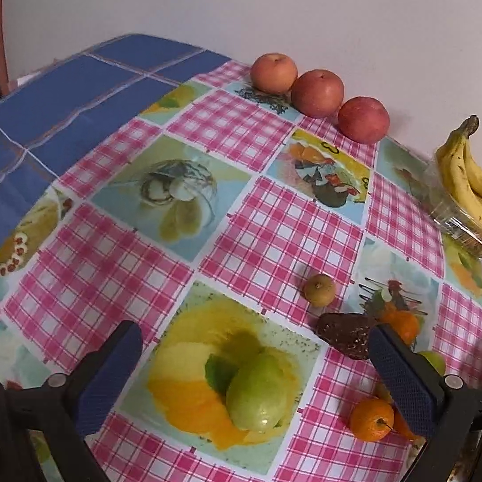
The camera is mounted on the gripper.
[INFO] depth order the dark avocado vs the green pear - farther: the dark avocado
[INFO] the small brown fruit width (real): 1.0in
[INFO] which farther the orange or the checked tablecloth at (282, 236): the checked tablecloth
